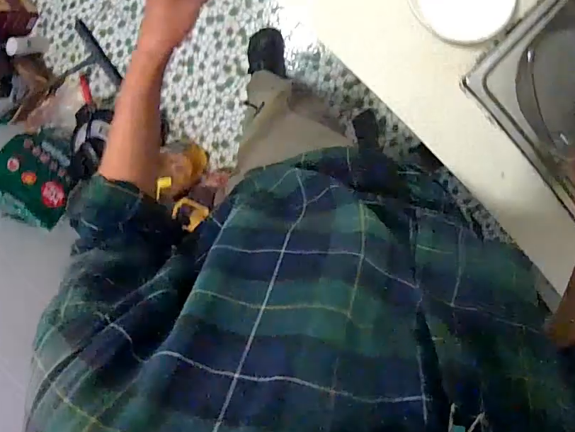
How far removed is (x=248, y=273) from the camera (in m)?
0.275

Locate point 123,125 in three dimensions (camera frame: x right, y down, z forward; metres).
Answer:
(-0.158, -0.082, 0.391)

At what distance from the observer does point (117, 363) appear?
20.9 centimetres

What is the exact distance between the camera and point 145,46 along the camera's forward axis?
15.14 inches

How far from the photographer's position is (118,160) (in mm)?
394

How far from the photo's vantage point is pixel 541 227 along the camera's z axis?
584 mm

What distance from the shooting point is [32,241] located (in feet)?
3.026

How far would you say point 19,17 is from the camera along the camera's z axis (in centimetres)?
118.4

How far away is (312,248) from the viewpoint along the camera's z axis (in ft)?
0.954

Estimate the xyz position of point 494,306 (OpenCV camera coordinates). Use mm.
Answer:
(148, 69, 288)

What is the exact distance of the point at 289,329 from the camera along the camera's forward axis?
0.230m
